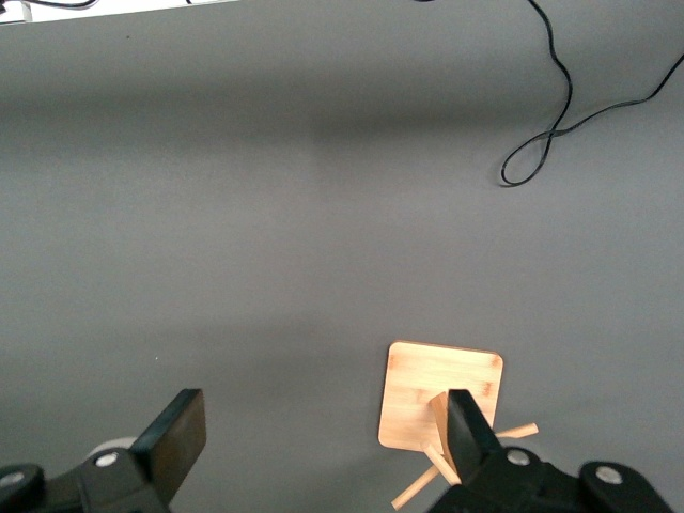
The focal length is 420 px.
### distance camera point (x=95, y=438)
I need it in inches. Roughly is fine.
26

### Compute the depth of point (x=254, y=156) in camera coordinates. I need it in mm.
595

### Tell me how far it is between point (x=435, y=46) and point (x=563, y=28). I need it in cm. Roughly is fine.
17

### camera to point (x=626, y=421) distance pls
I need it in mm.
592

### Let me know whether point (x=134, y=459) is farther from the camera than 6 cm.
Yes.

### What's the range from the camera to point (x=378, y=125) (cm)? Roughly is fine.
58

